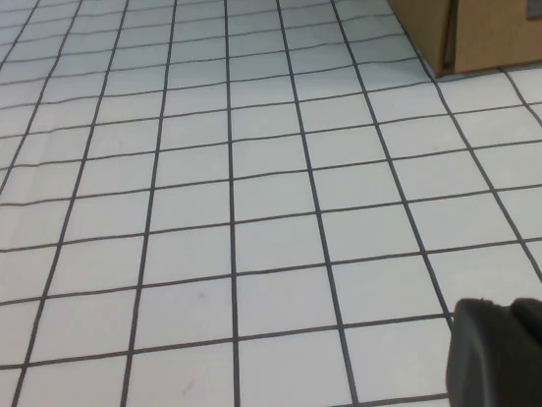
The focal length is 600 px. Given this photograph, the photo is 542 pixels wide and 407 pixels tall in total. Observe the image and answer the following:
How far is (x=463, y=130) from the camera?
13.04 inches

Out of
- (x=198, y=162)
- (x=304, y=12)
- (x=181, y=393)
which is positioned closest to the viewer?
(x=181, y=393)

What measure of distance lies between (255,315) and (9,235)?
148 millimetres

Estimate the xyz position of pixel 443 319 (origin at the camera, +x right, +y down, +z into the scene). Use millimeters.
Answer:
(69, 46, 237)

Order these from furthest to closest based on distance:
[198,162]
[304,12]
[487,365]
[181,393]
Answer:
[304,12]
[198,162]
[181,393]
[487,365]

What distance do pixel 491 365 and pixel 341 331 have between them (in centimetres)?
15.3

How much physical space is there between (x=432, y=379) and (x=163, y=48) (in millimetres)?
340

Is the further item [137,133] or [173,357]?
[137,133]

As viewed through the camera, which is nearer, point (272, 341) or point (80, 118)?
point (272, 341)

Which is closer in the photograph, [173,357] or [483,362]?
[483,362]

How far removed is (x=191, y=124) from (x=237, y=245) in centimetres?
11.8

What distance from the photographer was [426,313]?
240 mm

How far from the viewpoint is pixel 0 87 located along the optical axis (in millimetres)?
452

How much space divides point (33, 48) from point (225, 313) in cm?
34.8

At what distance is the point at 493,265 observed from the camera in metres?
0.25

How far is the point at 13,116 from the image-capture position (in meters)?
0.41

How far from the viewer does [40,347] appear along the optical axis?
0.26 metres

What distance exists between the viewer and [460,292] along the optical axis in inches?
9.67

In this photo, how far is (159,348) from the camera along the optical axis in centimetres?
24.5

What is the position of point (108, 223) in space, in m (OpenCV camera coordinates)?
(-0.084, 0.010, 0.311)

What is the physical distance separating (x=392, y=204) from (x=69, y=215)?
0.556 ft

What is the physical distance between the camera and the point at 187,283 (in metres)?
0.27

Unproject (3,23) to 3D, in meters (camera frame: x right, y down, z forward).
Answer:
(-0.243, -0.164, 0.553)
